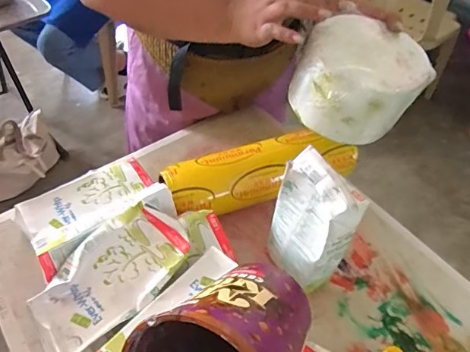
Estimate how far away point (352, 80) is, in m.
0.50
